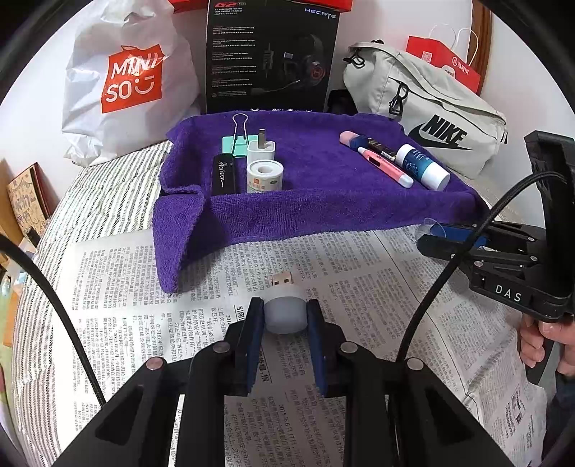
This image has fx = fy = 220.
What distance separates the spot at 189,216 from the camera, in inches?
roughly 4.7 inches
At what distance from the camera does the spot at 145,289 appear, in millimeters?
roughly 124 millimeters
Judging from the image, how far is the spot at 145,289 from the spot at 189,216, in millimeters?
roughly 59 millimeters
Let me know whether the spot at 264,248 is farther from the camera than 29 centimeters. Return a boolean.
false
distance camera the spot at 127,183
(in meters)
roughly 0.201 meters
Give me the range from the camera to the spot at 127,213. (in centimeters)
roughly 17.1 centimeters
